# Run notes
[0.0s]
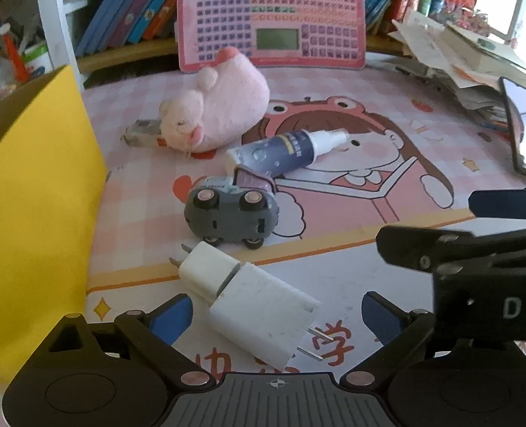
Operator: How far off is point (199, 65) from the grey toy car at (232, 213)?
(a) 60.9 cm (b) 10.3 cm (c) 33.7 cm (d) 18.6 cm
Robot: c
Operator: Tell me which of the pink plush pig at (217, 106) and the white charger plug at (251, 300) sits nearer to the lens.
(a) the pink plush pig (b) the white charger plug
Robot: b
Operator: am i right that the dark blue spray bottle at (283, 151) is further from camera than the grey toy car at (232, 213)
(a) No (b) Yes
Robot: b
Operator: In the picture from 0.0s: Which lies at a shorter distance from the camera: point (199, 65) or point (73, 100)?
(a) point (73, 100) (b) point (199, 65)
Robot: a
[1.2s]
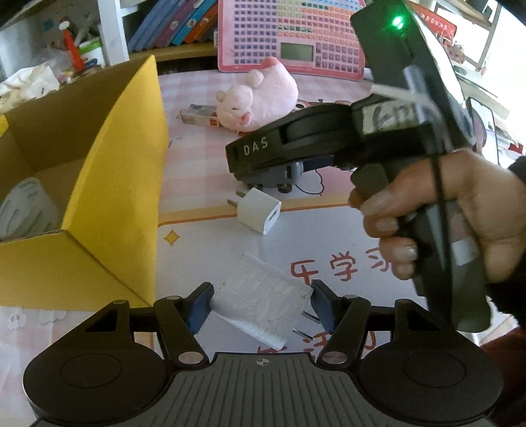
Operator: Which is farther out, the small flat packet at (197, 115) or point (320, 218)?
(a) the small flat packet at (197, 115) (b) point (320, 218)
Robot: a
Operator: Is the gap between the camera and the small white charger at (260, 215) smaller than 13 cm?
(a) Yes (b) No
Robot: b
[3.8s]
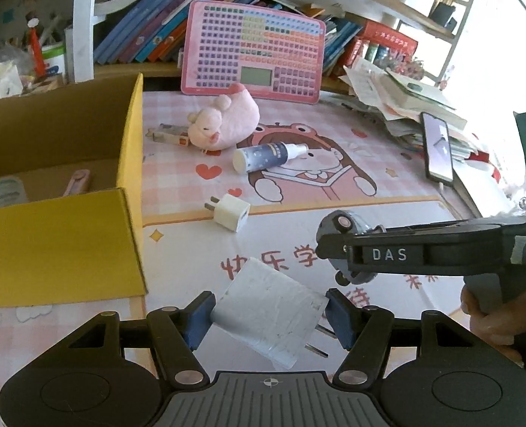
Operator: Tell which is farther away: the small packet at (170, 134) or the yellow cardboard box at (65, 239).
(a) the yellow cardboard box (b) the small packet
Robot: b
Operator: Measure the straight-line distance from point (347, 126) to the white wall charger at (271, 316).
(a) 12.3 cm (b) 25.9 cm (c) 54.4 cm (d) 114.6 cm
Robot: c
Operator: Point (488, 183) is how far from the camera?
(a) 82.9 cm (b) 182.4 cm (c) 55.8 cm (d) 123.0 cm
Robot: c
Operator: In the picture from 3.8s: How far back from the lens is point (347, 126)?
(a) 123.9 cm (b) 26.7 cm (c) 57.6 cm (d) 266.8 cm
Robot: c
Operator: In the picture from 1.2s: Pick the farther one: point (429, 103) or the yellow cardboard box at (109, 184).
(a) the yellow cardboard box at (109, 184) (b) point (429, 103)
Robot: a
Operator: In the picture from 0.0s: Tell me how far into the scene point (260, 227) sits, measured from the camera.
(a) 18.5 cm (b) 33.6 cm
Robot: a
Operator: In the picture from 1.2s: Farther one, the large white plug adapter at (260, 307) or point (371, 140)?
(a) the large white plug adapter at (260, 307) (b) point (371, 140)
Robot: a
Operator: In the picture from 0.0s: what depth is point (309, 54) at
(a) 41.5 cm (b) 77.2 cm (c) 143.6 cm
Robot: a
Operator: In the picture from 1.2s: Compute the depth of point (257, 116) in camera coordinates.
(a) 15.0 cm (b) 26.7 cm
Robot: b
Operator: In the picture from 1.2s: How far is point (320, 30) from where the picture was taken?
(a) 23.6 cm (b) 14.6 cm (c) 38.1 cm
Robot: c
